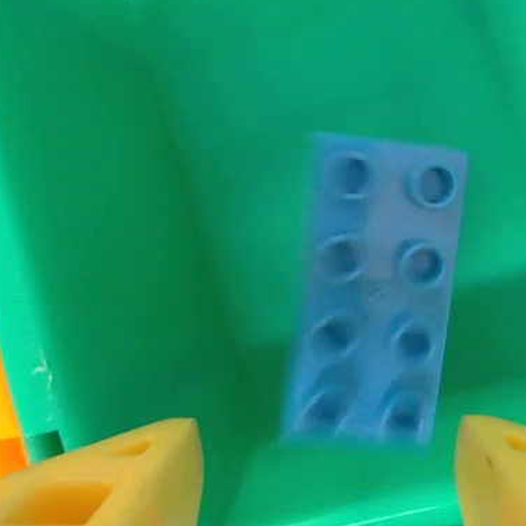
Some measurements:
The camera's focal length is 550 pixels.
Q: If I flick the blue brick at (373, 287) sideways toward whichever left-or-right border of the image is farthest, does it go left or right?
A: Left
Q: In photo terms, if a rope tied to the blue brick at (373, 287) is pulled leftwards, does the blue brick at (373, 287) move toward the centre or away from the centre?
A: Toward the centre
